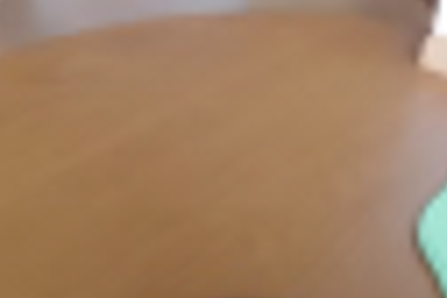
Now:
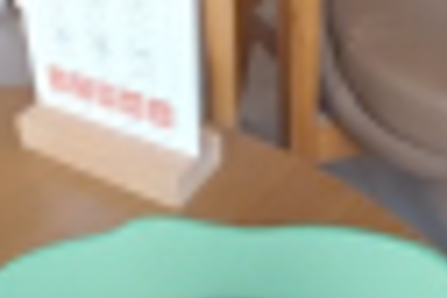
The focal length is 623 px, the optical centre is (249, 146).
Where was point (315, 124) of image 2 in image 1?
out of view
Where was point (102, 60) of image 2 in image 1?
out of view
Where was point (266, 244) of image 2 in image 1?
out of view
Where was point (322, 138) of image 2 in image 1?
out of view
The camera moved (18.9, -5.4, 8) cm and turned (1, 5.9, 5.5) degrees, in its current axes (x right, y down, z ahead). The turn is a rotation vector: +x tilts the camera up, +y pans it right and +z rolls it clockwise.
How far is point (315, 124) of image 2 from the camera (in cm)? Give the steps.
In image 1: out of view, so can't triangulate
Depth ≈ 70.8 cm
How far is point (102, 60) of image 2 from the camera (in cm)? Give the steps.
In image 1: out of view, so can't triangulate
Depth ≈ 28.8 cm
